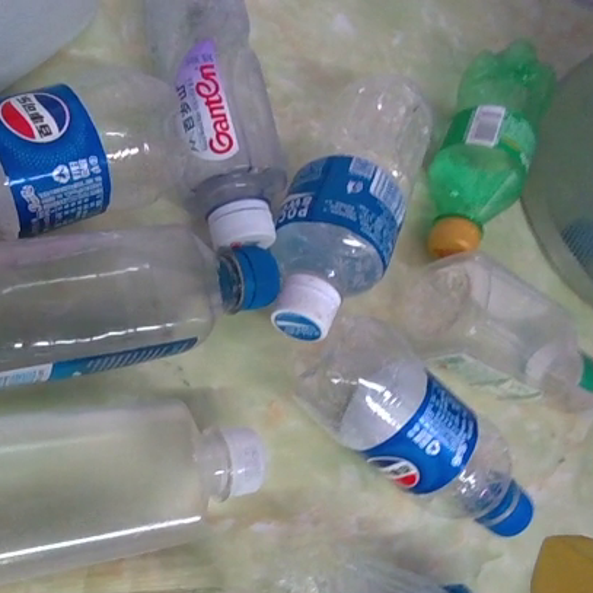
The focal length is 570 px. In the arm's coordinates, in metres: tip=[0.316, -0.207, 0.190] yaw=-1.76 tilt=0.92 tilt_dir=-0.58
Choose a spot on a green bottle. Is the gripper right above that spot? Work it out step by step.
Green bottle: at (480, 166)
Spot straight below the gripper: (94, 531)
Offset right in the image ≈ 0.218 m
Offset up in the image ≈ 0.221 m
Image right, in the arm's axes = (cos(yaw), sin(yaw)) = (cos(-1.76), sin(-1.76)) = (-0.188, -0.982)
Image up, in the arm's axes = (-sin(yaw), cos(yaw)) = (0.982, -0.188)
Move = offset right × image right + offset up × image up = 0.218 × (-0.188, -0.982) + 0.221 × (0.982, -0.188) = (0.176, -0.256) m
New position = tip + move = (0.316, -0.207) + (0.176, -0.256) = (0.492, -0.463) m
Length of the move = √(0.176² + (-0.256)²) = 0.311 m
Lined up (within 0.02 m)? 0.311 ≥ 0.02, so no
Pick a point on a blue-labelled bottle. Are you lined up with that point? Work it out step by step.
Blue-labelled bottle: at (53, 306)
Spot straight below the gripper: (94, 531)
Offset right in the image ≈ -0.023 m
Offset up in the image ≈ 0.079 m
Image right, in the arm's axes = (cos(yaw), sin(yaw)) = (cos(-1.76), sin(-1.76)) = (-0.188, -0.982)
Image up, in the arm's axes = (-sin(yaw), cos(yaw)) = (0.982, -0.188)
Move = offset right × image right + offset up × image up = -0.023 × (-0.188, -0.982) + 0.079 × (0.982, -0.188) = (0.082, 0.008) m
New position = tip + move = (0.316, -0.207) + (0.082, 0.008) = (0.398, -0.199) m
Length of the move = √(0.082² + 0.008²) = 0.082 m
Lined up (within 0.02 m)? 0.082 ≥ 0.02, so no
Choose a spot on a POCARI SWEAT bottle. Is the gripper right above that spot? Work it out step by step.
POCARI SWEAT bottle: at (340, 219)
Spot straight below the gripper: (94, 531)
Offset right in the image ≈ 0.101 m
Offset up in the image ≈ 0.145 m
Image right, in the arm's axes = (cos(yaw), sin(yaw)) = (cos(-1.76), sin(-1.76)) = (-0.188, -0.982)
Image up, in the arm's axes = (-sin(yaw), cos(yaw)) = (0.982, -0.188)
Move = offset right × image right + offset up × image up = 0.101 × (-0.188, -0.982) + 0.145 × (0.982, -0.188) = (0.123, -0.126) m
New position = tip + move = (0.316, -0.207) + (0.123, -0.126) = (0.439, -0.333) m
Length of the move = √(0.123² + (-0.126)²) = 0.176 m
Lined up (within 0.02 m)? 0.176 ≥ 0.02, so no
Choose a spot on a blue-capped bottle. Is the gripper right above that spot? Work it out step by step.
Blue-capped bottle: at (19, 166)
Spot straight below the gripper: (94, 531)
Offset right in the image ≈ -0.043 m
Offset up in the image ≈ 0.132 m
Image right, in the arm's axes = (cos(yaw), sin(yaw)) = (cos(-1.76), sin(-1.76)) = (-0.188, -0.982)
Image up, in the arm's axes = (-sin(yaw), cos(yaw)) = (0.982, -0.188)
Move = offset right × image right + offset up × image up = -0.043 × (-0.188, -0.982) + 0.132 × (0.982, -0.188) = (0.138, 0.017) m
New position = tip + move = (0.316, -0.207) + (0.138, 0.017) = (0.454, -0.190) m
Length of the move = √(0.138² + 0.017²) = 0.139 m
Lined up (within 0.02 m)? 0.139 ≥ 0.02, so no
